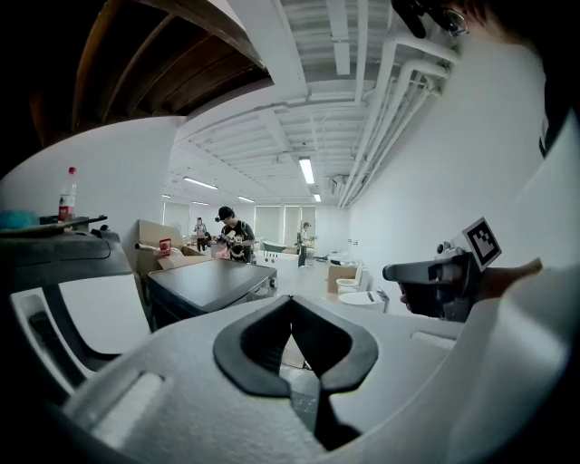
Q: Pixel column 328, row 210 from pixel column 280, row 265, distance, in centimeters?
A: 304.4
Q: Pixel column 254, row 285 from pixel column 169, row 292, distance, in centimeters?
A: 38.7
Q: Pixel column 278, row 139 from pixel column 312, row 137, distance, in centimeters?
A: 61.2
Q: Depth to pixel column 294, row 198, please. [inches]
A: 216.6
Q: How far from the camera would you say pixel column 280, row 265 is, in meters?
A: 3.856
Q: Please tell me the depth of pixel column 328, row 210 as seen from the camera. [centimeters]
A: 543.2
